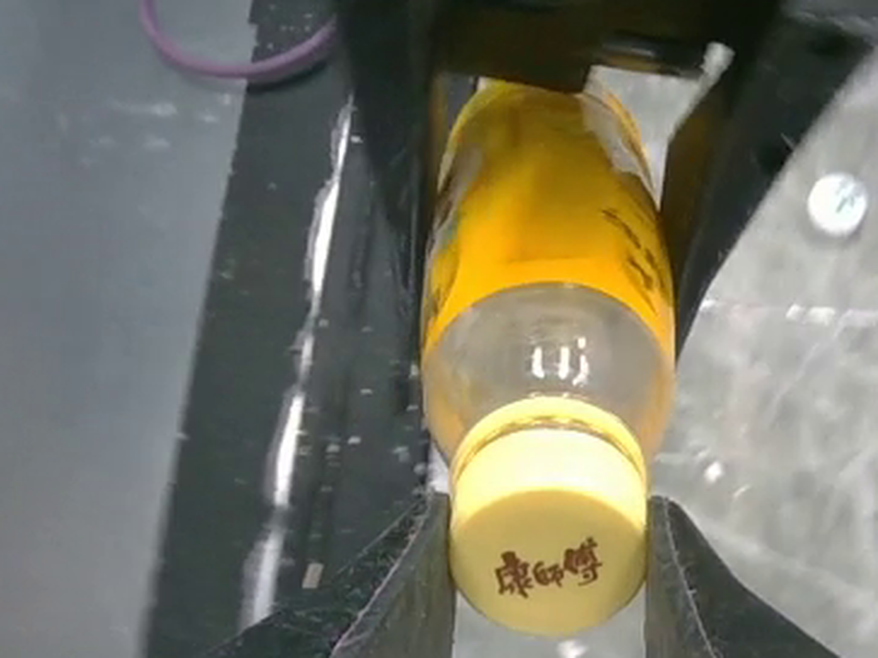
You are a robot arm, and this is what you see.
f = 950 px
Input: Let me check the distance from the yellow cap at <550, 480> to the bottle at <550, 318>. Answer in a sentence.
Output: I get 0.040m.
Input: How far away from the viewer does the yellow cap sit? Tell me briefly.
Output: Around 0.131m.
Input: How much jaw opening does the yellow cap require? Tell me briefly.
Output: Looks like 0.027m.
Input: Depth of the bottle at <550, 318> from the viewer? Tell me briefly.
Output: Looks like 0.162m.
